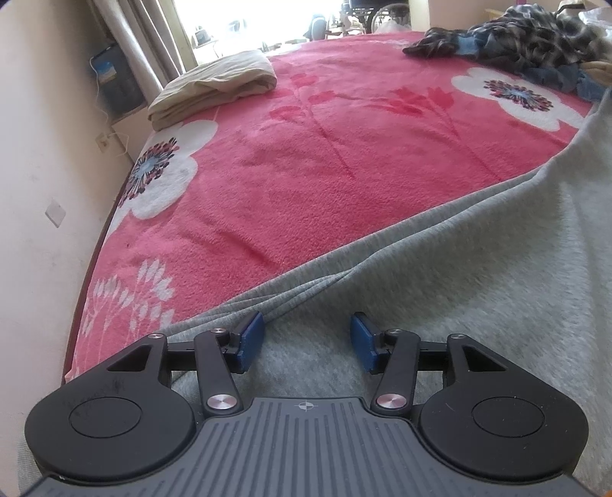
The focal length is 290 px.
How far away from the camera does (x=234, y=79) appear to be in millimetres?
391

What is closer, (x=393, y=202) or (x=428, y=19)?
(x=393, y=202)

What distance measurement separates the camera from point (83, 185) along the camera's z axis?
922 millimetres

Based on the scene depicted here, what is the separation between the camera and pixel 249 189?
0.258 m

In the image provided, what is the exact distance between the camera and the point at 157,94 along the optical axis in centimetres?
109.5

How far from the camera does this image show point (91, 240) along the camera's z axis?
936 mm

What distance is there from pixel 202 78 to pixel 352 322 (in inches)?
20.29

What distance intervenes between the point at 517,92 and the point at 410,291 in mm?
453

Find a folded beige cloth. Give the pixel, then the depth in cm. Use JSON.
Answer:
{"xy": [214, 88], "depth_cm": 38.8}

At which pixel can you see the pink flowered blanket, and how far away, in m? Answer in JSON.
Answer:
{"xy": [306, 172], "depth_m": 0.257}

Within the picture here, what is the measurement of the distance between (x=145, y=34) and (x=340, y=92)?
1346 millimetres

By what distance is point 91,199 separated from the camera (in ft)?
3.162

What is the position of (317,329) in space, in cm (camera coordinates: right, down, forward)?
(0.5, 4.0, 14.4)

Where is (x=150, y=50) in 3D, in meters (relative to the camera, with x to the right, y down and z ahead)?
(-0.796, -1.019, 1.014)

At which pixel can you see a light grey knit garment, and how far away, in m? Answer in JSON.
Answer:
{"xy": [459, 286], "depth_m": 0.140}

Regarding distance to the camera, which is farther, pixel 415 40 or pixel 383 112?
pixel 415 40

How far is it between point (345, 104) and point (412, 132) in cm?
11.4

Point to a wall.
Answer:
(38,191)

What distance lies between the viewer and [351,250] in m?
0.161

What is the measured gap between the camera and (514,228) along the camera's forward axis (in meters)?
0.149

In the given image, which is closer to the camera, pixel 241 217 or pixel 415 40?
pixel 241 217
